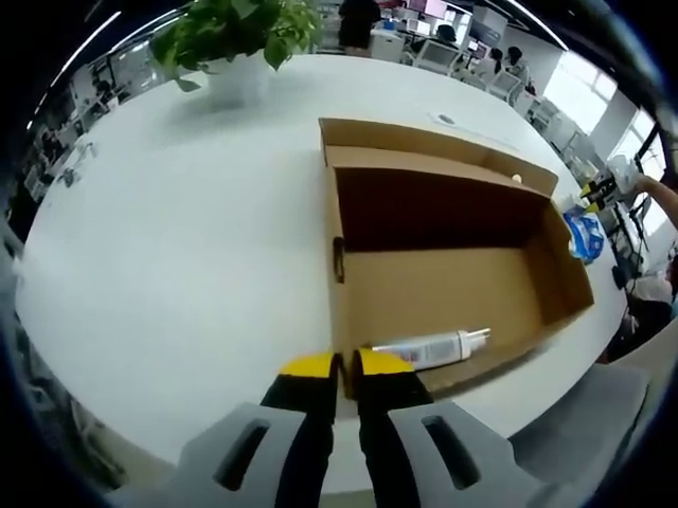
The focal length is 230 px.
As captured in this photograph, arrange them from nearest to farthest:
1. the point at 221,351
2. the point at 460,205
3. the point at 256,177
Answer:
1. the point at 221,351
2. the point at 460,205
3. the point at 256,177

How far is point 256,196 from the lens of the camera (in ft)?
0.820

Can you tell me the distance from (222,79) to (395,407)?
1.787ft

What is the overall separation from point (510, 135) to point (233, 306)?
80.2 centimetres

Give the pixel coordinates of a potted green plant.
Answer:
(233,37)

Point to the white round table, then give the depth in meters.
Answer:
[180,233], 0.214 meters

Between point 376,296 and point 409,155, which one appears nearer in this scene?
point 376,296

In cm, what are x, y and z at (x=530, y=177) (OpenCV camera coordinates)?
(27.4, -11.2, 23.8)

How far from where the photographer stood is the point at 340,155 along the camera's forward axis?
0.805ft

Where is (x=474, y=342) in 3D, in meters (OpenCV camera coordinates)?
(0.114, 0.081, 0.167)

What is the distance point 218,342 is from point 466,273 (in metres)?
0.268

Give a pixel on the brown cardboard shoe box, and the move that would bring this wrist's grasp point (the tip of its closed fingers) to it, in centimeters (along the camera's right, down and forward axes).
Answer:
(445, 286), offset (10.6, -1.4, 9.5)

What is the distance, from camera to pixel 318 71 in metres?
0.515

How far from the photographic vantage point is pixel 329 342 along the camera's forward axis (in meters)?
0.183

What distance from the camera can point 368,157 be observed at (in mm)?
250

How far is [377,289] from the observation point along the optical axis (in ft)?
0.687

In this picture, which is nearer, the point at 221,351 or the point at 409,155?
the point at 221,351

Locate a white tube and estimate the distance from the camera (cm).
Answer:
(429, 347), 16.0 cm

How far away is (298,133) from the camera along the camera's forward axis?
322 millimetres

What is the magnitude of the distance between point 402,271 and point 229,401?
0.209 meters

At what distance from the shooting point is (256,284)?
0.200m
